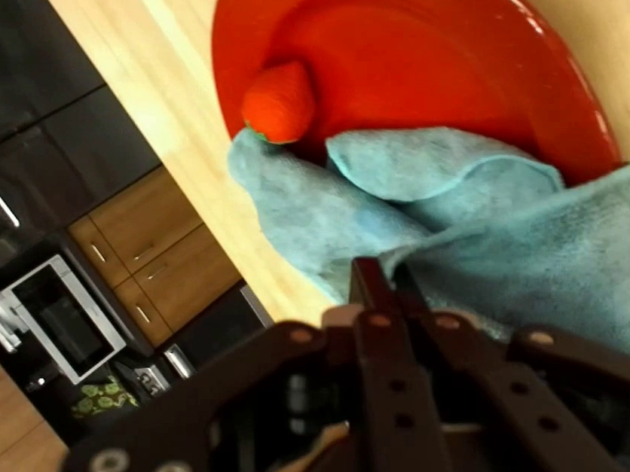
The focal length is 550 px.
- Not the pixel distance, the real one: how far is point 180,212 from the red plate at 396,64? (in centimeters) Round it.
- Approx. 240 centimeters
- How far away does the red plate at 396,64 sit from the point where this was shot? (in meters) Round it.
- Approx. 0.28 meters
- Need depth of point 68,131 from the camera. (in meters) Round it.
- Approx. 2.25 meters
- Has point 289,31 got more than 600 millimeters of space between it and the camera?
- No
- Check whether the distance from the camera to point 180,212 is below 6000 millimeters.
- Yes
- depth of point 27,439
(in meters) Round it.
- Approx. 2.39 meters
